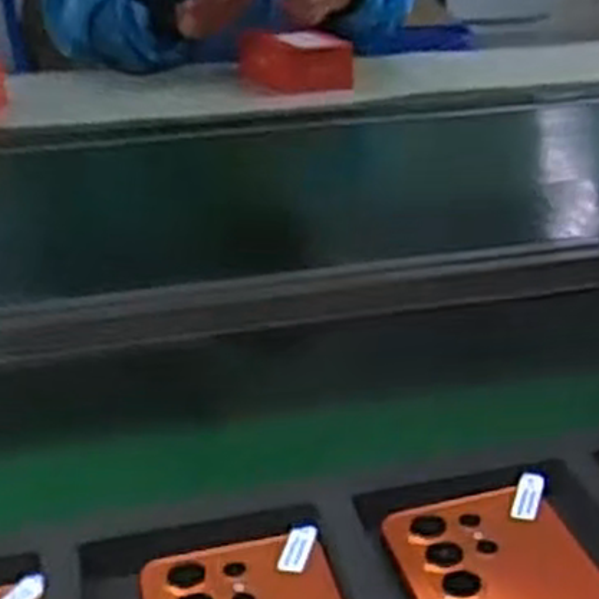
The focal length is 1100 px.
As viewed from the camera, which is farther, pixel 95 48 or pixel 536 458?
pixel 95 48

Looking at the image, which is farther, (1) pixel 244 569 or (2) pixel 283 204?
(2) pixel 283 204

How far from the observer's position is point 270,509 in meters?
0.479

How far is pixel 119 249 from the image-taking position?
168.6 centimetres

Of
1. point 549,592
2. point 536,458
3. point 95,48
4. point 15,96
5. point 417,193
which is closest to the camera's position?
point 549,592

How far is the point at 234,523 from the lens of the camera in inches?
18.82

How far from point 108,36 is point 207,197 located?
0.249 metres

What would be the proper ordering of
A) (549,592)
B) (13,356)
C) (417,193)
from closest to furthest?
(549,592), (13,356), (417,193)

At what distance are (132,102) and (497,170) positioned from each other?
0.579 meters

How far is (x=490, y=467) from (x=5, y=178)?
1271mm

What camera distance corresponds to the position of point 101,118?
1.432 meters

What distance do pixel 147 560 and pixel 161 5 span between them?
121.8 cm

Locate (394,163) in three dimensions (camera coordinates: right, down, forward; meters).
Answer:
(0.149, -0.211, 1.745)

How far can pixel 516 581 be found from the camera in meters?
0.439

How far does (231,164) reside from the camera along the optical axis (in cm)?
161.2

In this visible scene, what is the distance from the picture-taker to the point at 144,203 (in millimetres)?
1661

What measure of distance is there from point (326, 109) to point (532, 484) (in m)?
0.990

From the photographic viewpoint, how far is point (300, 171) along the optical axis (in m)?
1.591

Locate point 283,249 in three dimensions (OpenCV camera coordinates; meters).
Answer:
(-0.021, -0.071, 1.634)

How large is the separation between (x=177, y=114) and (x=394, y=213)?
43.3cm

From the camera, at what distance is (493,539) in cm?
46.2

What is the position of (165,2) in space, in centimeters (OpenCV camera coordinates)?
(-17.5, -39.6, 156.5)

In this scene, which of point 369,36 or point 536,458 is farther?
point 369,36
